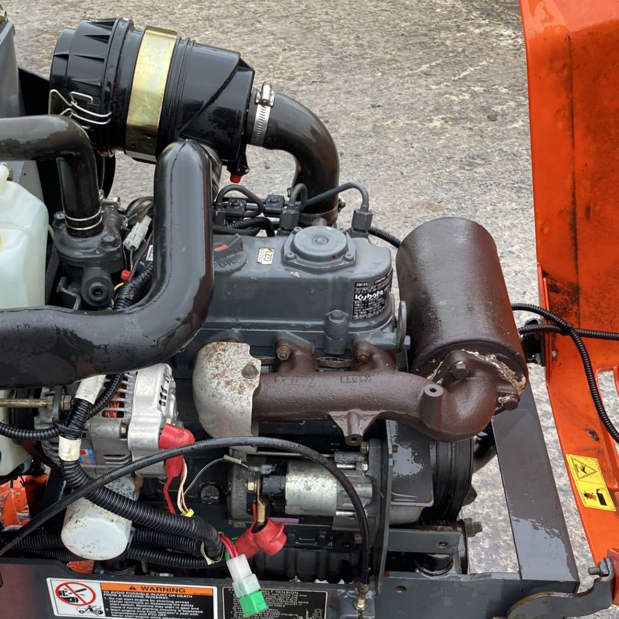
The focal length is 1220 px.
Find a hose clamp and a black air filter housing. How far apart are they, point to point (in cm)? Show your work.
Hose clamp: pixel (148, 91), depth ≈ 124.1 cm
Black air filter housing: pixel (151, 90), depth ≈ 124.0 cm
Gap in the image plane ≈ 0.3 cm
Depth gap = 124.1 − 124.0 = 0.1 cm
Distance = √(gap in the image plane² + depth gap²) = √(0.3² + 0.1²) = 0.3 cm
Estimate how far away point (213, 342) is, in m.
1.166
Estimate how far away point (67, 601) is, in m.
1.250
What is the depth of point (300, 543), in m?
1.271
